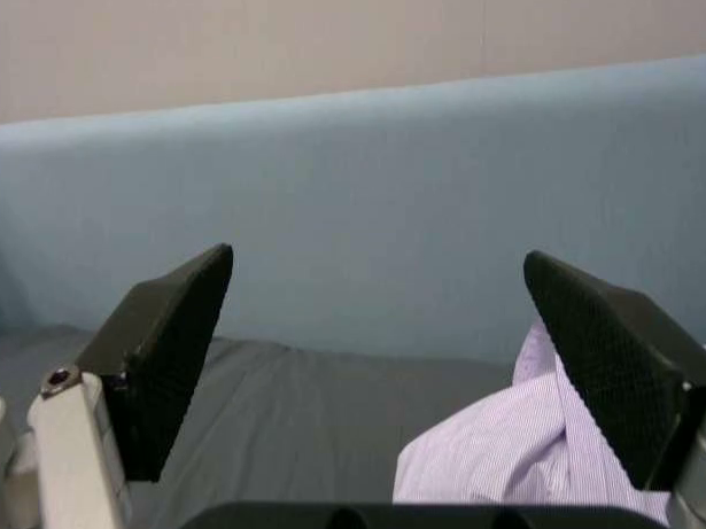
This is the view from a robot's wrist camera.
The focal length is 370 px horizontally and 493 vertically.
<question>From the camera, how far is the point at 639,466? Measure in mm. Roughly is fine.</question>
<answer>It's 84mm away.</answer>
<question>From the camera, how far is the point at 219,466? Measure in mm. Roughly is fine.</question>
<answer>It's 478mm away.</answer>
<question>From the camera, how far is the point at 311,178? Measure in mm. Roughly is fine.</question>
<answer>It's 692mm away.</answer>
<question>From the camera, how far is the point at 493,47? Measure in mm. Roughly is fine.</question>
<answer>It's 721mm away.</answer>
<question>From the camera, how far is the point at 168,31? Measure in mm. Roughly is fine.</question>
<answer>It's 820mm away.</answer>
